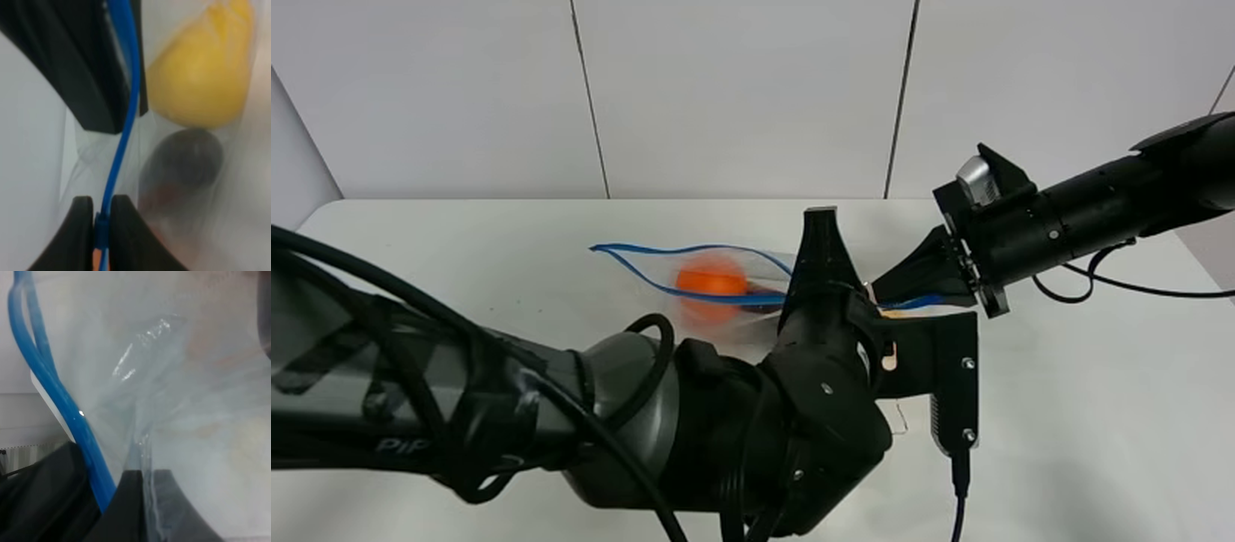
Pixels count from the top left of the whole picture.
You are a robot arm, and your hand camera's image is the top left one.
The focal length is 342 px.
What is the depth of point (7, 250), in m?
0.498
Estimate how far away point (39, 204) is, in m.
0.509
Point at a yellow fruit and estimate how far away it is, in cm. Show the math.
Position in the image: (204, 73)
Opposite edges: (195, 126), (202, 13)
Apparent size = √((202 - 195)² + (126 - 13)²) = 113 px
True size ≈ 7.1 cm
Depth = focal length · true size / apparent size = 342 · 7.1 / 113 = 21.5 cm
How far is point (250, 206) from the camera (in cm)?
25.2
